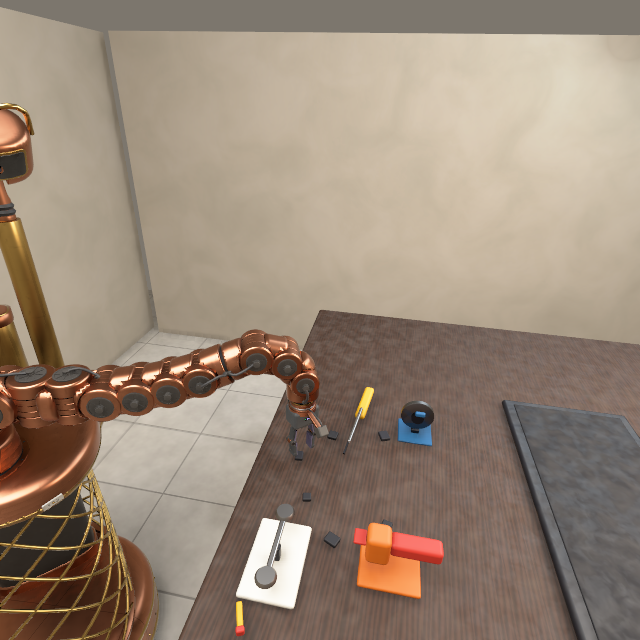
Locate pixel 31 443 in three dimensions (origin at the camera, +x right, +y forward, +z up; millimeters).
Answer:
(-708, 1017, -303)

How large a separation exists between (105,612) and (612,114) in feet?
9.843

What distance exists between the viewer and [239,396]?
2.564 meters

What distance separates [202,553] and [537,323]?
2297mm

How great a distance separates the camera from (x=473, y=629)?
790 millimetres

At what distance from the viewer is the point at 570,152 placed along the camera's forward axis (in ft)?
7.205

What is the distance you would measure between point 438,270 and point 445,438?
1567 millimetres

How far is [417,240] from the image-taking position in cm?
255.3

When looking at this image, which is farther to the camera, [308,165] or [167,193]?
[167,193]

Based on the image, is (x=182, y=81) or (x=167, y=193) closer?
(x=182, y=81)

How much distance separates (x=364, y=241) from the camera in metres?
2.617

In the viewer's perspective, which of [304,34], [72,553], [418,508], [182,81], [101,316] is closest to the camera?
[418,508]

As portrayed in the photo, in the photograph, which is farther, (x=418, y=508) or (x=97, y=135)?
(x=97, y=135)

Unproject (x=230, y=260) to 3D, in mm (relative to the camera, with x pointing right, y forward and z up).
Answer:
(-615, 2849, 409)

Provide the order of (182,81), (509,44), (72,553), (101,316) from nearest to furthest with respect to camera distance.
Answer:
1. (72,553)
2. (509,44)
3. (182,81)
4. (101,316)

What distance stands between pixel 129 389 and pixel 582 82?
245.8cm

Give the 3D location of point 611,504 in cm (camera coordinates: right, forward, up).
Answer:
(71.8, 102.1, -45.4)

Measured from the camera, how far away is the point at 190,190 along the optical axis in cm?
267.6

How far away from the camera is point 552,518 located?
38.82 inches

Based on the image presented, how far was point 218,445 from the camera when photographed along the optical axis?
2.195m

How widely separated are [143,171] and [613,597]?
294.7 centimetres

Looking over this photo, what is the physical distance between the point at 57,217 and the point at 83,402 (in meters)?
1.811

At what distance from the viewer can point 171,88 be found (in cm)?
241.8
